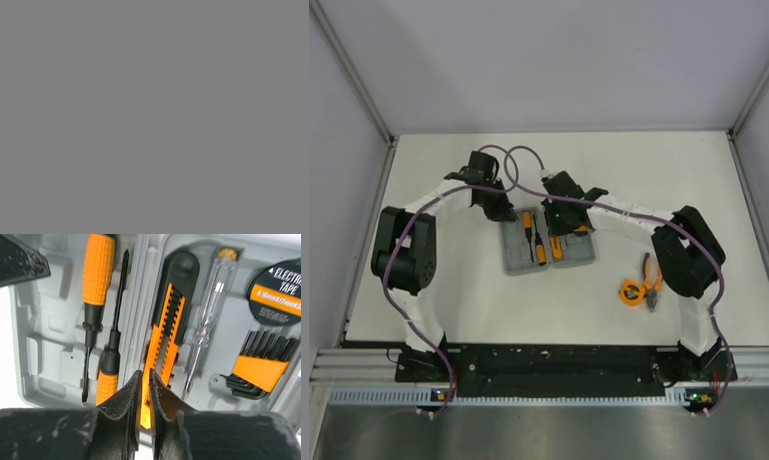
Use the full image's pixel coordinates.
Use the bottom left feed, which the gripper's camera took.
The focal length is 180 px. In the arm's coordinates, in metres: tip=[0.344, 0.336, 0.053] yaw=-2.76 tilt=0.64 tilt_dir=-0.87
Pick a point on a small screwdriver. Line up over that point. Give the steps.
Small screwdriver: at (109, 368)
Spot straight below the gripper: (148, 368)
Error right in the image ≈ -0.037 m
Error up in the image ≈ -0.003 m
Image right, in the arm's axes = (cos(yaw), sin(yaw)) = (cos(-2.76), sin(-2.76)) = (-0.928, -0.372)
Image up, in the arm's axes = (-sin(yaw), cos(yaw)) = (0.372, -0.928)
Move = error right * image right + error up * image up = -0.037 * (-0.928, -0.372) + (-0.003) * (0.372, -0.928) = (0.033, 0.017) m
New position = tip + move = (0.344, 0.336) + (0.033, 0.017) = (0.377, 0.353) m
Distance to move = sqrt(0.033^2 + 0.017^2) = 0.037 m
Lined up to begin with (within 0.02 m)? 0.037 >= 0.02, so no
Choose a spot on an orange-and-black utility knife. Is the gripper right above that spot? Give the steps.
Orange-and-black utility knife: at (165, 323)
Spot straight below the gripper: (148, 368)
Error right in the image ≈ 0.012 m
Error up in the image ≈ 0.039 m
Image right, in the arm's axes = (cos(yaw), sin(yaw)) = (cos(-2.76), sin(-2.76)) = (-0.928, -0.372)
Image up, in the arm's axes = (-sin(yaw), cos(yaw)) = (0.372, -0.928)
Move = error right * image right + error up * image up = 0.012 * (-0.928, -0.372) + 0.039 * (0.372, -0.928) = (0.003, -0.041) m
New position = tip + move = (0.344, 0.336) + (0.003, -0.041) = (0.347, 0.295) m
Distance to move = sqrt(0.003^2 + (-0.041)^2) = 0.041 m
Lined up (within 0.02 m)? 0.041 >= 0.02, so no
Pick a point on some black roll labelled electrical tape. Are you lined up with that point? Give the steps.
Black roll labelled electrical tape: at (282, 290)
Spot straight below the gripper: (148, 368)
Error right in the image ≈ 0.091 m
Error up in the image ≈ 0.066 m
Image right, in the arm's axes = (cos(yaw), sin(yaw)) = (cos(-2.76), sin(-2.76)) = (-0.928, -0.372)
Image up, in the arm's axes = (-sin(yaw), cos(yaw)) = (0.372, -0.928)
Move = error right * image right + error up * image up = 0.091 * (-0.928, -0.372) + 0.066 * (0.372, -0.928) = (-0.060, -0.095) m
New position = tip + move = (0.344, 0.336) + (-0.060, -0.095) = (0.284, 0.241) m
Distance to move = sqrt((-0.060)^2 + (-0.095)^2) = 0.112 m
Lined up (within 0.02 m)? 0.112 >= 0.02, so no
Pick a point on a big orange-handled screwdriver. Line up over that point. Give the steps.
Big orange-handled screwdriver: at (97, 268)
Spot straight below the gripper: (148, 368)
Error right in the image ≈ -0.040 m
Error up in the image ≈ 0.081 m
Image right, in the arm's axes = (cos(yaw), sin(yaw)) = (cos(-2.76), sin(-2.76)) = (-0.928, -0.372)
Image up, in the arm's axes = (-sin(yaw), cos(yaw)) = (0.372, -0.928)
Move = error right * image right + error up * image up = -0.040 * (-0.928, -0.372) + 0.081 * (0.372, -0.928) = (0.067, -0.060) m
New position = tip + move = (0.344, 0.336) + (0.067, -0.060) = (0.411, 0.276) m
Distance to move = sqrt(0.067^2 + (-0.060)^2) = 0.090 m
Lined up to begin with (within 0.02 m)? 0.090 >= 0.02, so no
